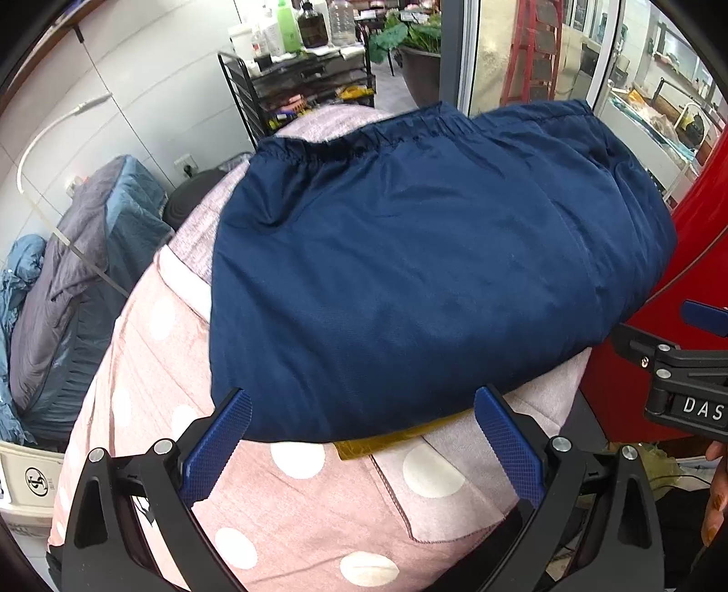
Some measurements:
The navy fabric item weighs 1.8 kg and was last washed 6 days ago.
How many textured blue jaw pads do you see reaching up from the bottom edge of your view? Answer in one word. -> Two
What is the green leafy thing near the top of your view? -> A potted plant
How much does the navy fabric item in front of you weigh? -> 1.8 kg
Any idea how far the black shelf rack near (291, 86) is from the large navy blue garment near (409, 273)? In metres, please. -> 0.715 m
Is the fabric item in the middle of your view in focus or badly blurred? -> In focus
